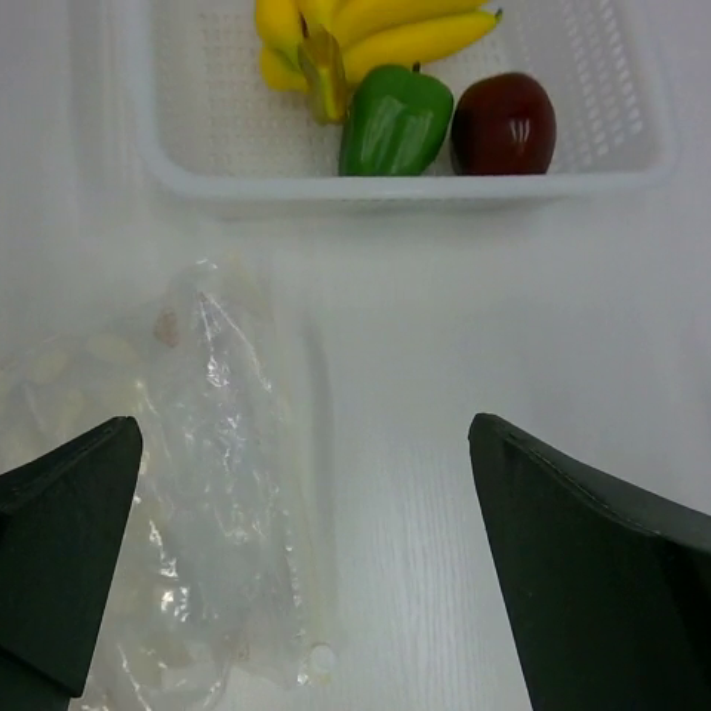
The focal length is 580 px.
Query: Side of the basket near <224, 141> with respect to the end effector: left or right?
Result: left
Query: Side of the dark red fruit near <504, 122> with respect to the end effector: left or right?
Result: right
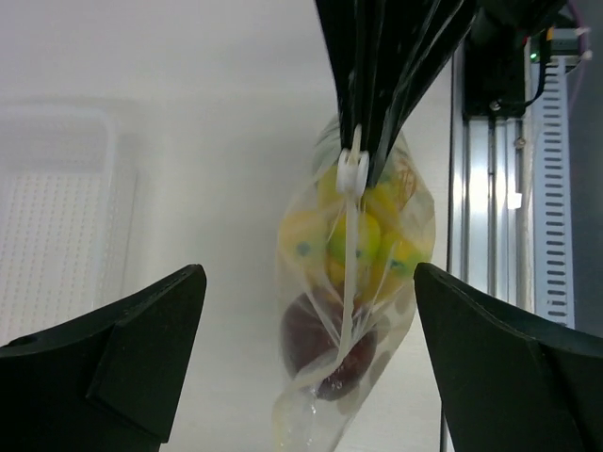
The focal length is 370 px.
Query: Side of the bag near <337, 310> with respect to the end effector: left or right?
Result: right
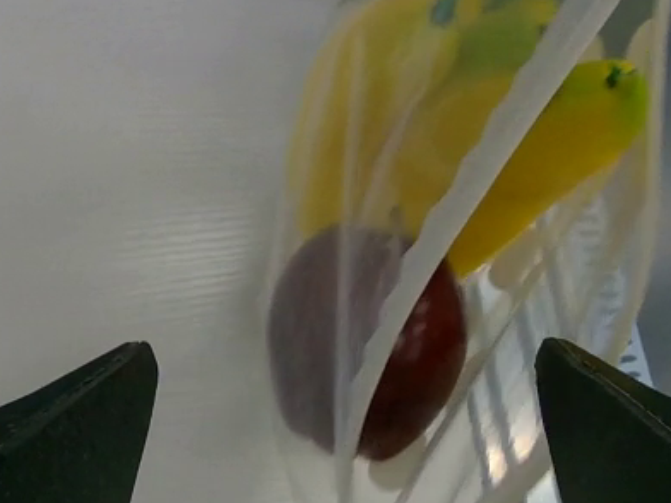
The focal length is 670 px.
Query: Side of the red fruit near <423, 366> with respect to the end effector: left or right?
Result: right
